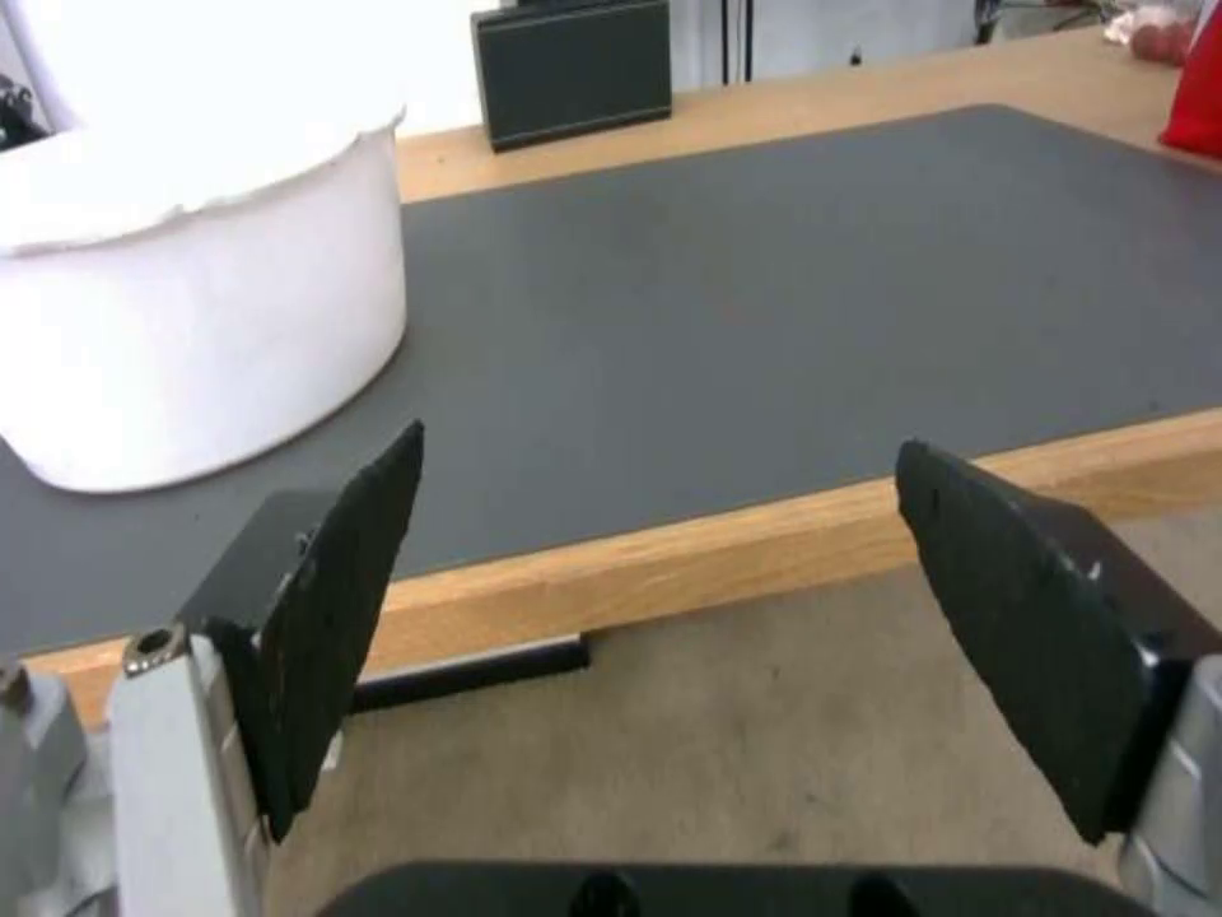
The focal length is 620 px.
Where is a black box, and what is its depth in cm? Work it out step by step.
Position in the image: (570, 68)
Edge pixels: (480, 83), (669, 51)
Span in pixels = sqrt((669 - 480)**2 + (83 - 51)**2) = 192 px
Physical span ~ 20.1 cm
Distance = focal length * physical span / span in pixels = 620 * 20.1 / 192 = 64.9 cm
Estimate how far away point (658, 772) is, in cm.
101.8
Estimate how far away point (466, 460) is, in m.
0.277
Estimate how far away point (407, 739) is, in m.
1.143
